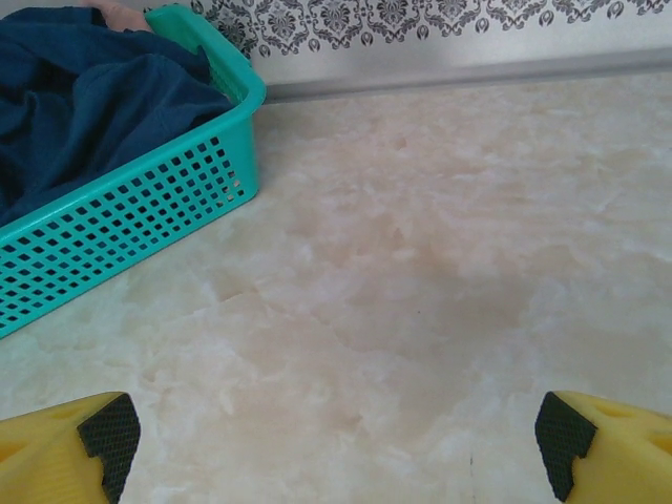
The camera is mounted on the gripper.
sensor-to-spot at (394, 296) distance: 300 mm
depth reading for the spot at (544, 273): 287 mm
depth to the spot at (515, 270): 293 mm
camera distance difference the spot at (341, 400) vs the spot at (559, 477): 177 mm
